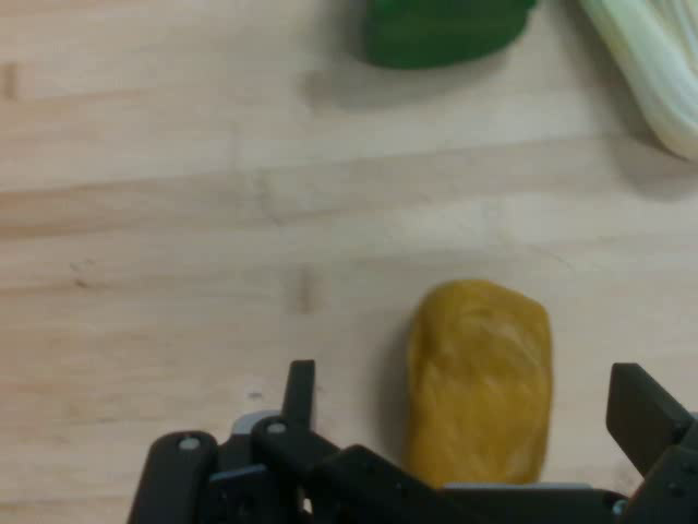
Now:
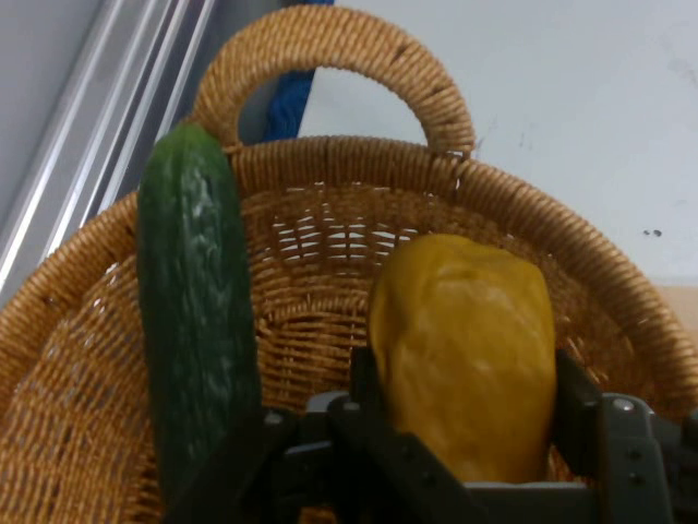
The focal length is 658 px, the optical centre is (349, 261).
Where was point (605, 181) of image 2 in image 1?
out of view
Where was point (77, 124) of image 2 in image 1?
out of view
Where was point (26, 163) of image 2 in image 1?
out of view
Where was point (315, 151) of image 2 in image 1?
out of view
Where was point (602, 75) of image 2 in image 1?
out of view
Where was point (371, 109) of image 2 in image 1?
out of view
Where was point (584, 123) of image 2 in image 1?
out of view
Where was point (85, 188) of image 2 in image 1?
out of view
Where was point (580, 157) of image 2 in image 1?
out of view
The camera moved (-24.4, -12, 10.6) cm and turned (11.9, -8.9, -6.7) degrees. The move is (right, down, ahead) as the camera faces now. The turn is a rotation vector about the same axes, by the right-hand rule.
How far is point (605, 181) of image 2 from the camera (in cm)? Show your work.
In image 1: out of view, so can't triangulate
Estimated depth ≈ 33.0 cm
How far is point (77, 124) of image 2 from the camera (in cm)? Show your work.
In image 1: out of view, so can't triangulate
Estimated depth ≈ 37.9 cm
